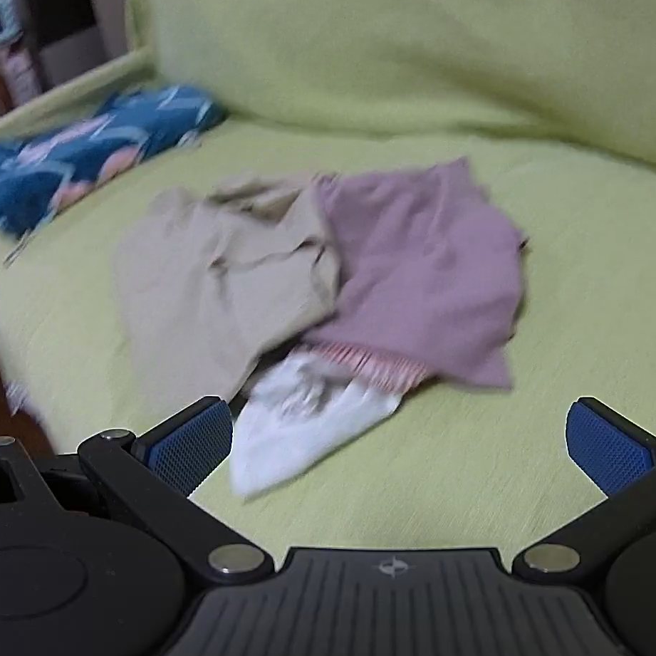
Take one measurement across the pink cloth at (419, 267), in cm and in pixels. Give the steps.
True size ≈ 14.2 cm
Edges: (341, 261), (521, 276)
Size in the image = √((521 - 341)² + (276 - 261)²) = 181 px
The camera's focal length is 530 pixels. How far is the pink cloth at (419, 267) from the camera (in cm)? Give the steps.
Depth = focal length × true size / size in the image = 530 × 14.2 / 181 = 41.6 cm
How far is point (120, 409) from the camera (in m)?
0.394
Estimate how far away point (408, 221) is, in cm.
46.3
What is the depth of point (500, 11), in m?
0.536
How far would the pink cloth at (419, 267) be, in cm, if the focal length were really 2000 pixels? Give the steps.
Depth = focal length × true size / size in the image = 2000 × 14.2 / 181 = 156.9 cm
